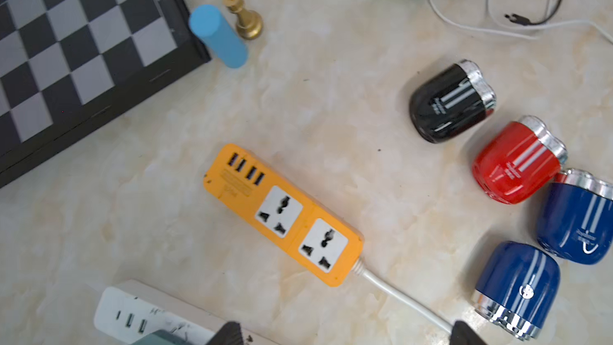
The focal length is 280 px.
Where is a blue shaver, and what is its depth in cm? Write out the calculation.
Pixel: (584, 208)
Edges: (564, 258), (595, 177)
Span in the image = √((595 − 564)² + (258 − 177)²) = 87 px
True span ≈ 6.7 cm
Depth = focal length × true span / span in the image = 280 × 6.7 / 87 = 21.6 cm
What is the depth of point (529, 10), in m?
0.280
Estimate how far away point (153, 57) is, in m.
0.270
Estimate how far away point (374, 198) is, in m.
0.277
